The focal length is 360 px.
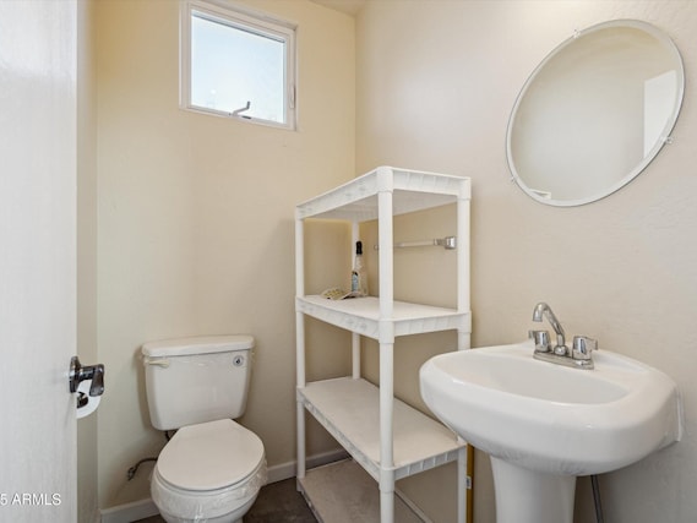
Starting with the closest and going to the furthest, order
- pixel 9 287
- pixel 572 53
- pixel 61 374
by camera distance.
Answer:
pixel 9 287, pixel 61 374, pixel 572 53

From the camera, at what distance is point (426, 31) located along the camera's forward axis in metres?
1.55

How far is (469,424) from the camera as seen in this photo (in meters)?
0.73

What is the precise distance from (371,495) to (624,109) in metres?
1.86

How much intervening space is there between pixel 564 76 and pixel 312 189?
4.49 ft

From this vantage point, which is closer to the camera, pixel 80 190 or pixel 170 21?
pixel 80 190

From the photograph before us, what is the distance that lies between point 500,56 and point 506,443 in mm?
1201

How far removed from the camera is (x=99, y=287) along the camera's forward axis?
5.43ft

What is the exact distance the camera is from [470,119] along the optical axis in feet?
4.35

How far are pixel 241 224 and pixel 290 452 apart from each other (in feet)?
4.23

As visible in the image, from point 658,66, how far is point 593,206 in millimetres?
342

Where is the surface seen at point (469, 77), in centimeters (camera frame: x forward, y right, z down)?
(133, 46, -69)

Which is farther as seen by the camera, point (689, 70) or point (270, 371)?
point (270, 371)

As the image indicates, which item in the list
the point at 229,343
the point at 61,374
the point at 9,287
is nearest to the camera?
the point at 9,287

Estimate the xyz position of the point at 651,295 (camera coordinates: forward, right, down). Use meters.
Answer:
(0.82, 0.72, 0.08)

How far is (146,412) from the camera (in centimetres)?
174

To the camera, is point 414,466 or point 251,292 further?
point 251,292

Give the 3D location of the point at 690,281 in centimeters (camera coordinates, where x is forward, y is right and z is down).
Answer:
(75, 75, 4)

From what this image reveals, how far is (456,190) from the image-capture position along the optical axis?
1.26 m

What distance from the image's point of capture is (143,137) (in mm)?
1739

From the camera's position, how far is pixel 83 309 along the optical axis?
1.37 m

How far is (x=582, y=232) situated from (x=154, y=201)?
5.81ft

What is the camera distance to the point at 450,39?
1.42 meters
